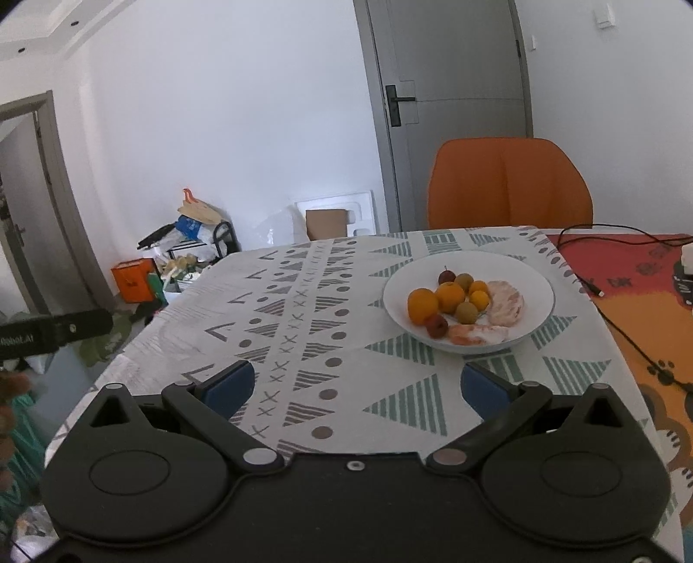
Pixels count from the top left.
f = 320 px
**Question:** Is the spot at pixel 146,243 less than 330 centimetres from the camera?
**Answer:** Yes.

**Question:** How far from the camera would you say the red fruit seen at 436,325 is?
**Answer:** Around 34.6 centimetres.

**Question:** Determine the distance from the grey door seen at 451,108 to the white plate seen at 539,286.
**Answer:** Around 153.1 centimetres.

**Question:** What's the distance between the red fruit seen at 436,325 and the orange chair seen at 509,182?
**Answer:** Around 66.2 centimetres.

